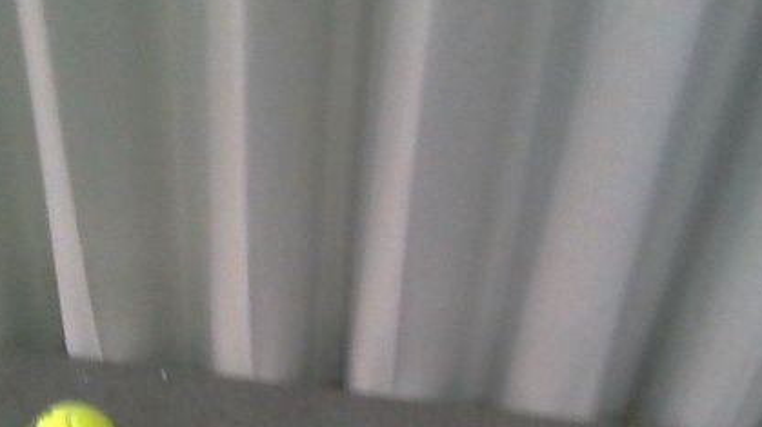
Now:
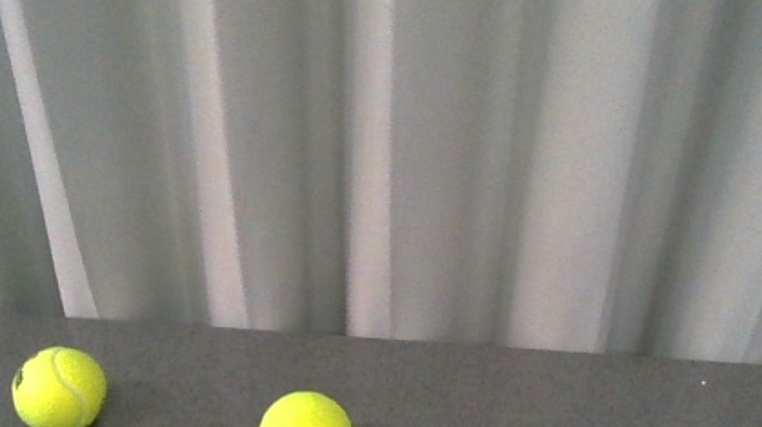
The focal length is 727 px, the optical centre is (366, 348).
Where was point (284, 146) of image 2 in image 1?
[301, 208]
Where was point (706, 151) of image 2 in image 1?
[706, 239]
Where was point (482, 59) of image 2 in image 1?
[501, 141]
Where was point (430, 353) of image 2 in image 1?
[430, 413]
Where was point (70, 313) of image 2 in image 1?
[73, 352]
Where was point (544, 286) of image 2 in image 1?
[543, 355]
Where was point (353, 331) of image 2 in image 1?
[355, 386]
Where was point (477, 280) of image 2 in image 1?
[478, 343]
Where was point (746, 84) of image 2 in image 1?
[748, 183]
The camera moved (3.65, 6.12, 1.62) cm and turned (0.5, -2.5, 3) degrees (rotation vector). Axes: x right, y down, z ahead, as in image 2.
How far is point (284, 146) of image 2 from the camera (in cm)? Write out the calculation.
In image 1: (301, 208)
Lens distortion: small
Corrected for the turn = (301, 208) rotated by (-0.5, 2.5, -3) degrees = (326, 218)
Parallax in y = 218 - 146 = 72 px
Pixels from centre = 218 - 348 = -130 px
Depth = (focal length × move down - pixels from centre × move ahead) / parallax = (727 × 6.12 - (-130) × 1.62) / 72 = (4449.24 - (-210.6)) / 72 = 4659.84 / 72 = 64.7 cm
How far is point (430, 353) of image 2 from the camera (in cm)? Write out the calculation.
In image 1: (430, 413)
Lens distortion: small
Corrected for the turn = (430, 413) rotated by (-0.5, 2.5, -3) degrees = (466, 415)
Parallax in y = 415 - 353 = 62 px
Pixels from centre = 415 - 348 = 67 px
Depth = (focal length × move down - pixels from centre × move ahead) / parallax = (727 × 6.12 - 67 × 1.62) / 62 = (4449.24 - 108.54) / 62 = 4340.7 / 62 = 70.0 cm
